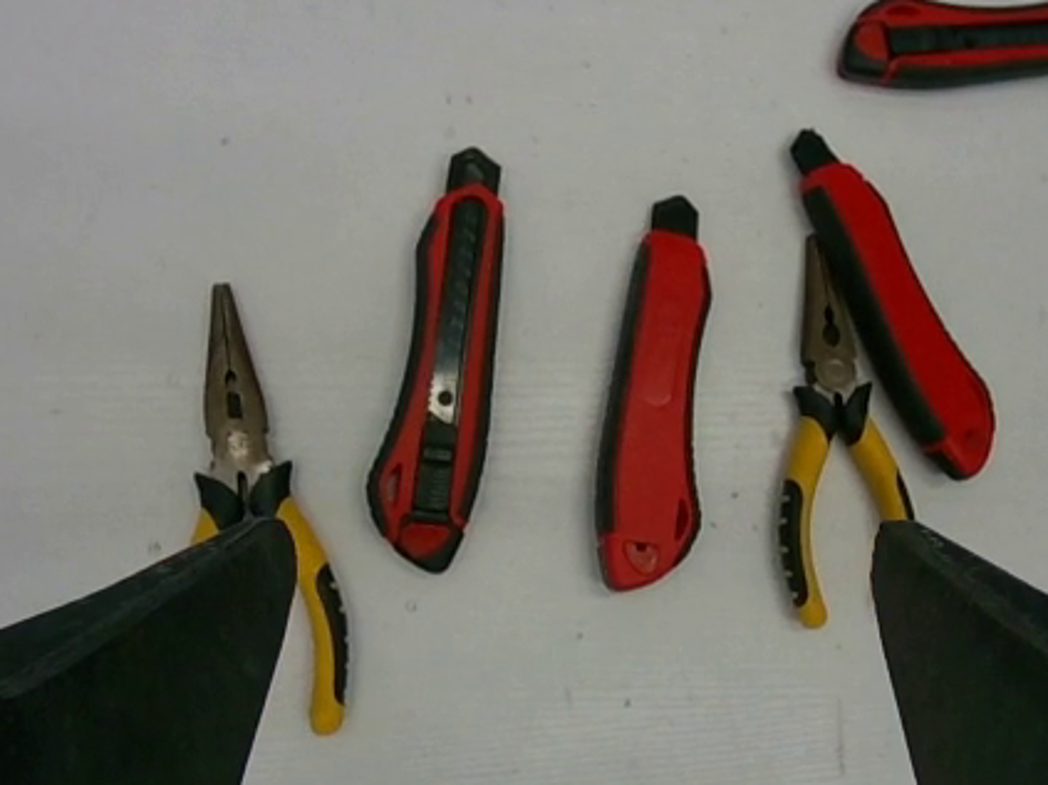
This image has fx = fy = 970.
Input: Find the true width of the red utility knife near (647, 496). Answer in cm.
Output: 3.1cm
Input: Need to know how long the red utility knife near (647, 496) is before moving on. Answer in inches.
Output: 6.0in
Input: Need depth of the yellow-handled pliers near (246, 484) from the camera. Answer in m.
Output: 0.339m
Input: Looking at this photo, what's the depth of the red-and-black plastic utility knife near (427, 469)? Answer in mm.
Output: 345mm
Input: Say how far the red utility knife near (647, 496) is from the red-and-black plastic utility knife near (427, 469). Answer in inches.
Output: 3.2in
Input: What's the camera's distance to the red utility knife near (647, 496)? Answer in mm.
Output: 361mm
